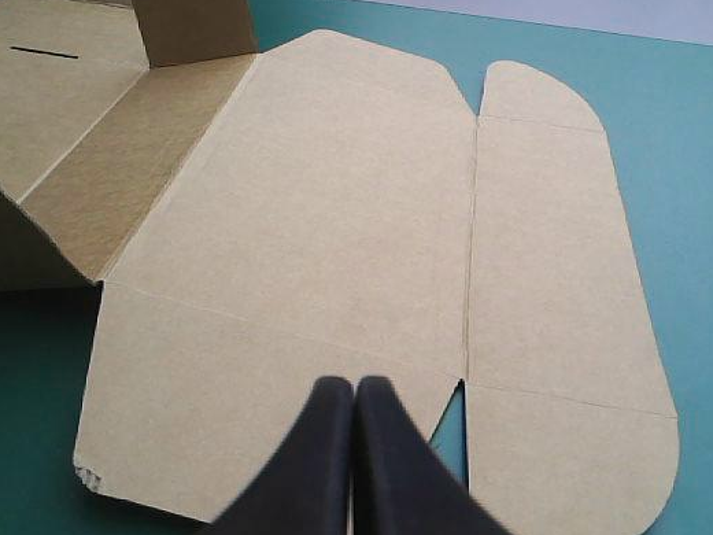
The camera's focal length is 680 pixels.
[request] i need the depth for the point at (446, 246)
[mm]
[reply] 418 millimeters
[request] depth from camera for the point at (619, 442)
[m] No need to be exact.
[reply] 0.32 meters
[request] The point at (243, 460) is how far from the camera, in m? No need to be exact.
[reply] 0.29 meters
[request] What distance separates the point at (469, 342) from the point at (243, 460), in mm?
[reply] 134 millimeters
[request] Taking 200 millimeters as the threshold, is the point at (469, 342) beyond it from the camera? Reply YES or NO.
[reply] YES
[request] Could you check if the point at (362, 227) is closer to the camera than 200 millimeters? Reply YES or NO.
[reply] NO
